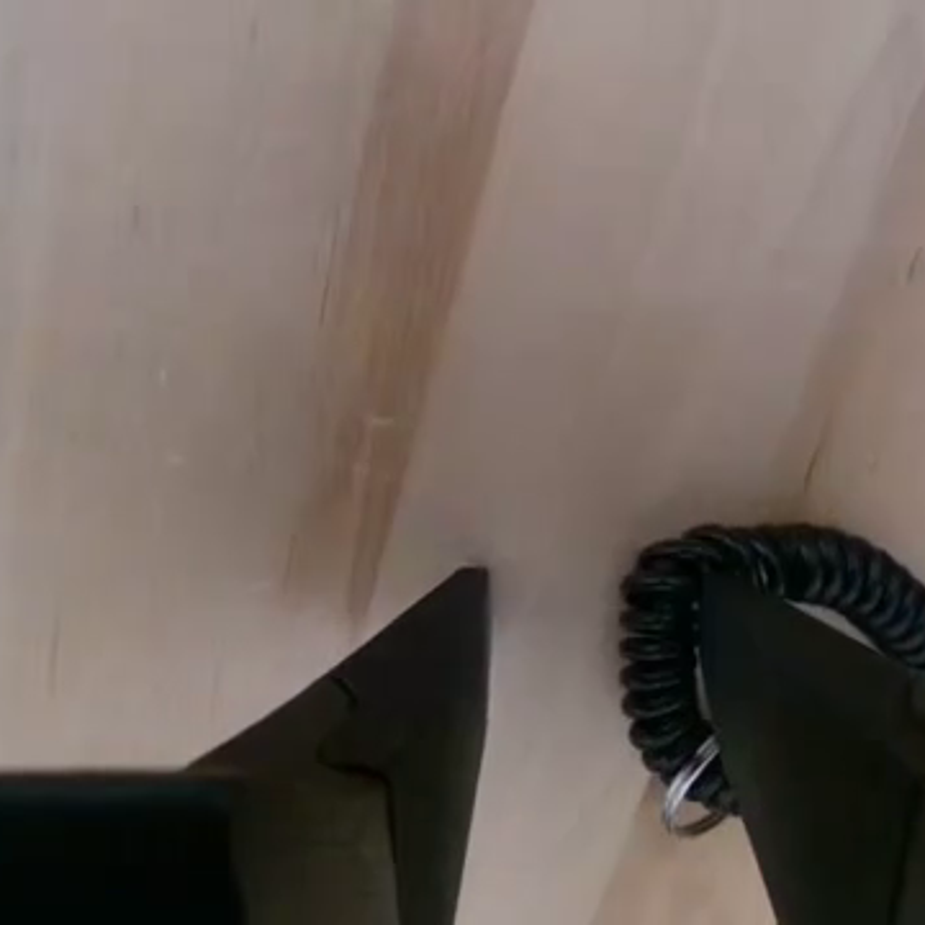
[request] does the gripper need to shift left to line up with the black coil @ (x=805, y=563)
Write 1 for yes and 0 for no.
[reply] 0
